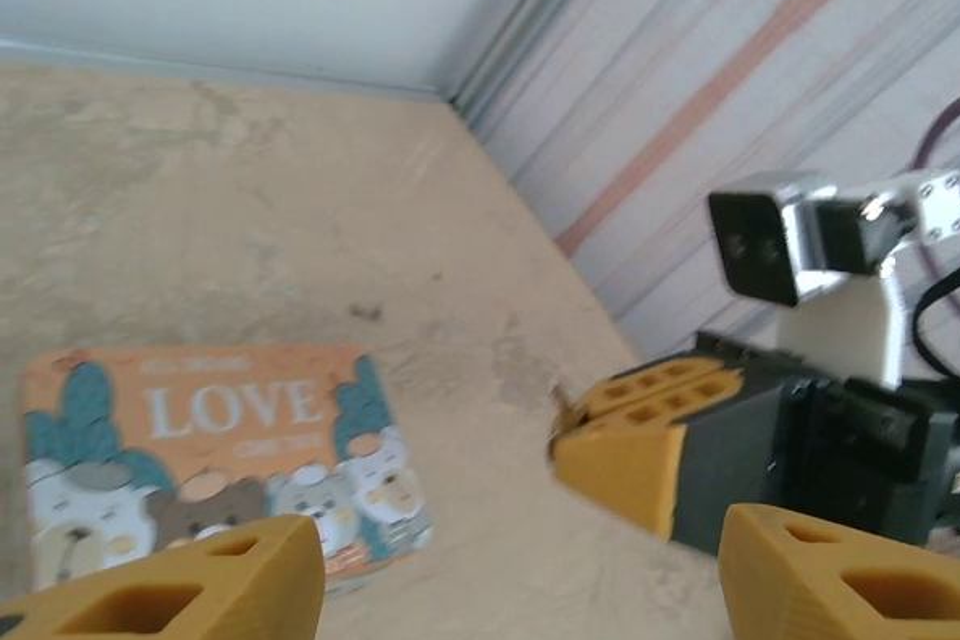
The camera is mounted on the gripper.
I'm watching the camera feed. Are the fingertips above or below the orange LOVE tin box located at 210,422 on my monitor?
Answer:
below
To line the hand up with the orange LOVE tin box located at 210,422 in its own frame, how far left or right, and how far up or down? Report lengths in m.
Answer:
0.147 m left and 0.112 m down
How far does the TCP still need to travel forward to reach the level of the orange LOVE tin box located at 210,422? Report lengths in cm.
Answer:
17.7 cm
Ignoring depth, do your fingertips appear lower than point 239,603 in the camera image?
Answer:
no
